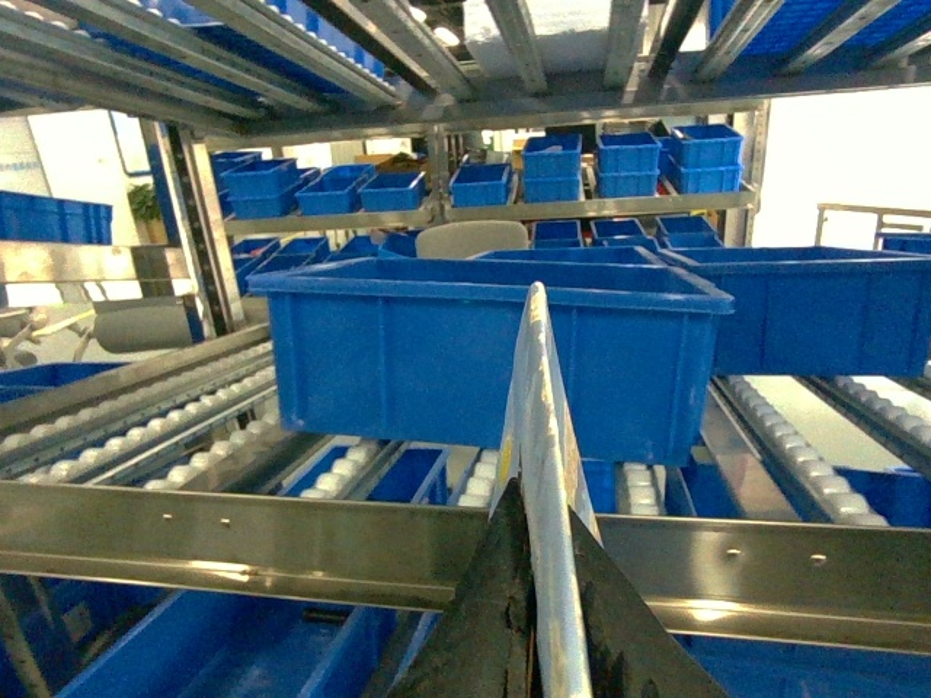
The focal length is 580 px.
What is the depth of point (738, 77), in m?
1.055
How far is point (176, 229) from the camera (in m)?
1.237
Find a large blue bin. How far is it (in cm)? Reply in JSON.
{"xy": [396, 348], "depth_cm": 59.9}
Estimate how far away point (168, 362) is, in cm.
111.3
